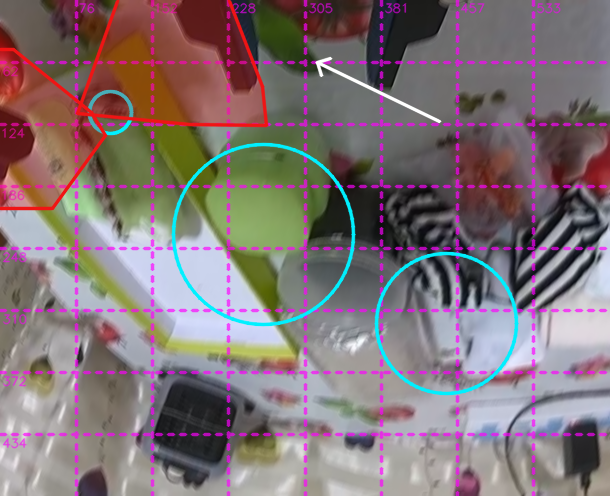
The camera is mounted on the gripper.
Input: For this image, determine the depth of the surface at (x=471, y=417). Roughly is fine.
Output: 459 mm
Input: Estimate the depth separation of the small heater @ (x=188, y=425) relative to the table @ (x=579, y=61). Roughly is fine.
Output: 357 mm
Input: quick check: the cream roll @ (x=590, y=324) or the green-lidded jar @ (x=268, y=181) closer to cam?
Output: the green-lidded jar
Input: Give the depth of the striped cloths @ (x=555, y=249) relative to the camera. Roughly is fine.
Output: 198 mm
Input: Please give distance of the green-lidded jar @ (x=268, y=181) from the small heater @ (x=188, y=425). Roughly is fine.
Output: 447 mm
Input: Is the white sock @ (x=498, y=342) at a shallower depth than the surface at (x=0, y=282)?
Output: yes
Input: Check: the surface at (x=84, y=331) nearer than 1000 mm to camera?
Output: yes
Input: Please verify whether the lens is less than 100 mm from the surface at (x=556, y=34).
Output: no
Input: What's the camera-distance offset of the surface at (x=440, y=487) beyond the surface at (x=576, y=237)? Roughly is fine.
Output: 332 mm
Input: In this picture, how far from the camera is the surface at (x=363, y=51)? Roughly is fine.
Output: 185 mm
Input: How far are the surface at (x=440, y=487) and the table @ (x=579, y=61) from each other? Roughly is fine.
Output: 564 mm
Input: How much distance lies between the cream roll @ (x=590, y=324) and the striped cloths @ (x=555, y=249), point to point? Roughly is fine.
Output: 96 mm
